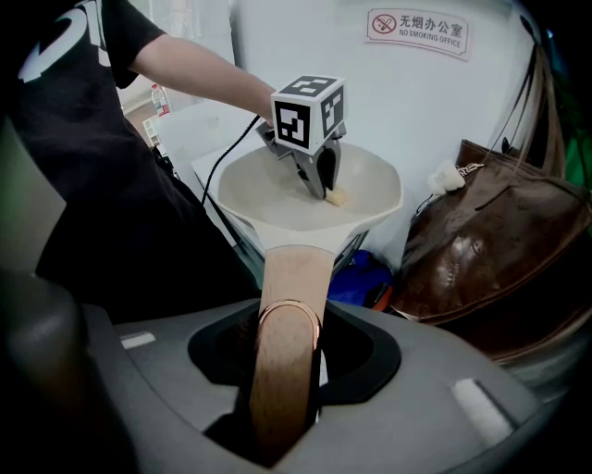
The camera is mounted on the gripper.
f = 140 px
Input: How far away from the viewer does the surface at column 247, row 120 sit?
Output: About 58.5 cm.
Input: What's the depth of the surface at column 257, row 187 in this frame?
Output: 28.4 cm.
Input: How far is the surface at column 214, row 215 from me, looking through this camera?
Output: 76.2 cm.
